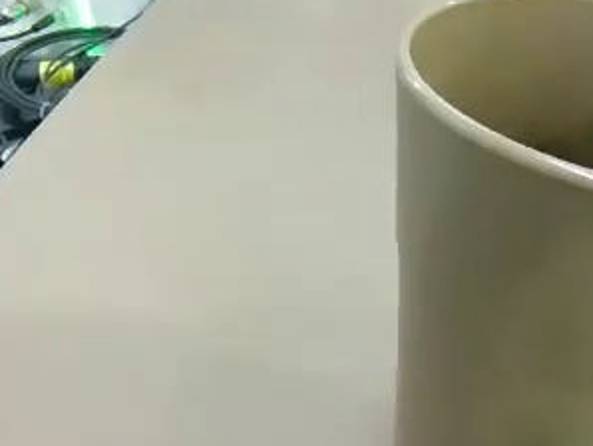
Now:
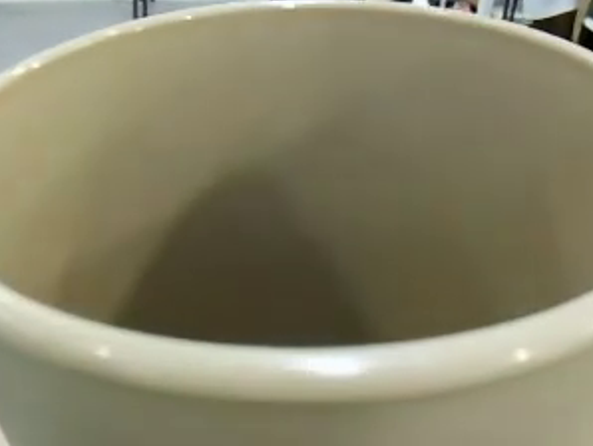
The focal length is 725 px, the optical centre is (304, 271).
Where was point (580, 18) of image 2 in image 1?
out of view
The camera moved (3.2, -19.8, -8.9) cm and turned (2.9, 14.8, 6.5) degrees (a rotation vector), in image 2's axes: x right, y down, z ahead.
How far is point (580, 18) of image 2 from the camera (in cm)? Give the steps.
Match in image 1: out of view, so can't triangulate
Depth ~ 174.1 cm
